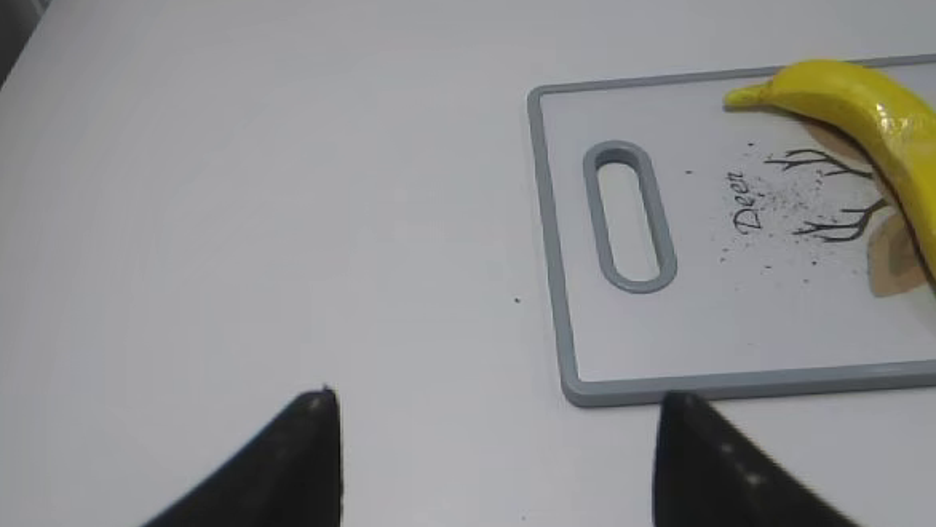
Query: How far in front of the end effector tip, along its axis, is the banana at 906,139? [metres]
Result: Around 0.311 metres to go.
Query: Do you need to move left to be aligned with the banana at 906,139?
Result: No.
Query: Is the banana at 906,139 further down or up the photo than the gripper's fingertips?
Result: The banana at 906,139 is further up in the photo.
